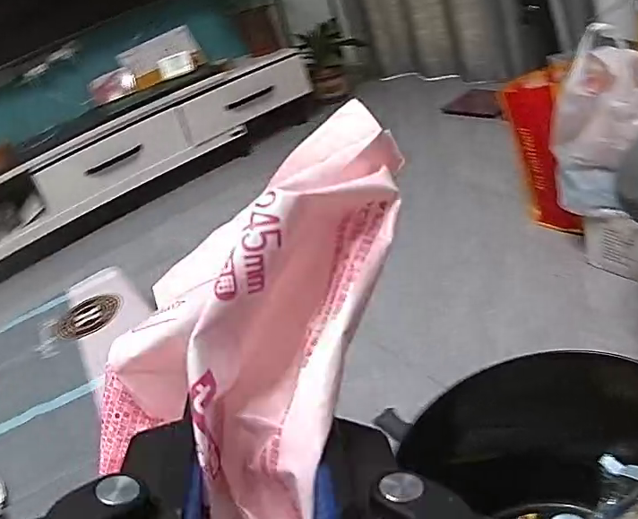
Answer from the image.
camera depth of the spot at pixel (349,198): 106 millimetres
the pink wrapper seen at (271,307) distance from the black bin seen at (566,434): 363 millimetres
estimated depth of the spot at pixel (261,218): 99 millimetres
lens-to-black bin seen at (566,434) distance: 374 millimetres
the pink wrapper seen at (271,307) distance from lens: 97 millimetres
